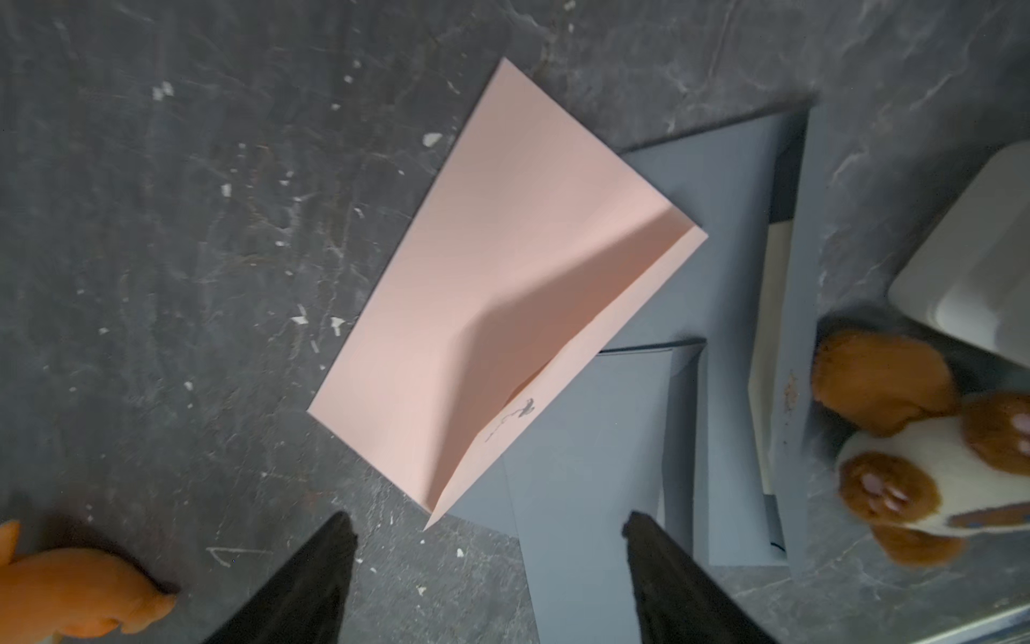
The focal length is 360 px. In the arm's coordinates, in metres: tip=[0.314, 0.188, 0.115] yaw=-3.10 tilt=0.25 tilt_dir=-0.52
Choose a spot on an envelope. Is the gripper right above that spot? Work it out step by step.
Envelope: pixel (541, 244)
Spot straight below the gripper: (541, 355)
Gap right in the image: about -0.003 m
Gap up in the image: about 0.056 m
Image right, in the arm's axes = (cos(yaw), sin(yaw)) = (cos(-3.10), sin(-3.10)) = (-0.999, -0.042)
Image up, in the arm's axes = (-sin(yaw), cos(yaw)) = (0.042, -0.999)
Move = gap right * image right + gap up * image up = -0.003 * (-0.999, -0.042) + 0.056 * (0.042, -0.999) = (0.005, -0.056) m
New position = tip + move = (0.314, 0.188) + (0.005, -0.056) = (0.319, 0.132) m
Length of the move = sqrt(0.005^2 + (-0.056)^2) = 0.056 m
Lined up (within 0.02 m)? 0.056 >= 0.02, so no
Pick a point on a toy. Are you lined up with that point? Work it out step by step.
Toy: pixel (924, 499)
Spot straight below the gripper: (541, 355)
Gap right in the image: about 0.153 m
Gap up in the image: about -0.025 m
Image right, in the arm's axes = (cos(yaw), sin(yaw)) = (cos(-3.10), sin(-3.10)) = (-0.999, -0.042)
Image up, in the arm's axes = (-sin(yaw), cos(yaw)) = (0.042, -0.999)
Move = gap right * image right + gap up * image up = 0.153 * (-0.999, -0.042) + (-0.025) * (0.042, -0.999) = (-0.154, 0.019) m
New position = tip + move = (0.314, 0.188) + (-0.154, 0.019) = (0.160, 0.207) m
Length of the move = sqrt((-0.154)^2 + 0.019^2) = 0.155 m
Lined up (within 0.02 m)? 0.155 >= 0.02, so no
